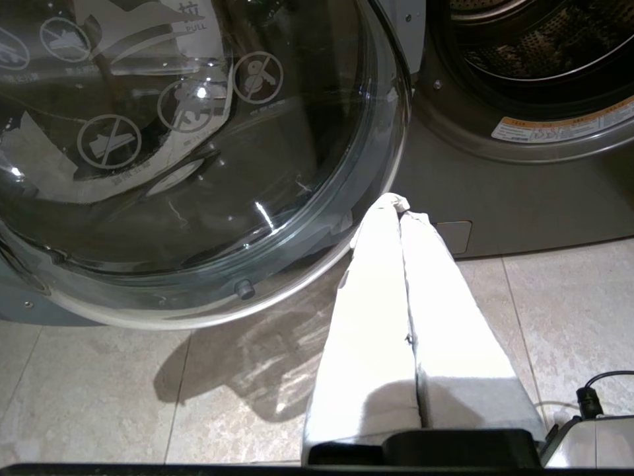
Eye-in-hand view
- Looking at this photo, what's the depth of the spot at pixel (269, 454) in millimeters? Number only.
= 778
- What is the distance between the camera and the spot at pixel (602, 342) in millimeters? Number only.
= 787
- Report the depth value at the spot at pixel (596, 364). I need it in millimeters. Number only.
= 767
